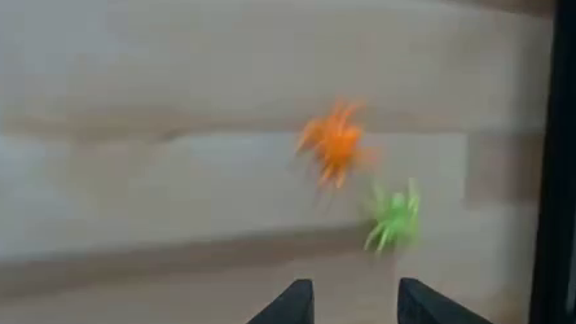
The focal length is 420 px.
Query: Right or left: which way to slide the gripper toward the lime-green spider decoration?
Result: right
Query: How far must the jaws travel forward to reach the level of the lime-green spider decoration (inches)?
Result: 3.1 inches
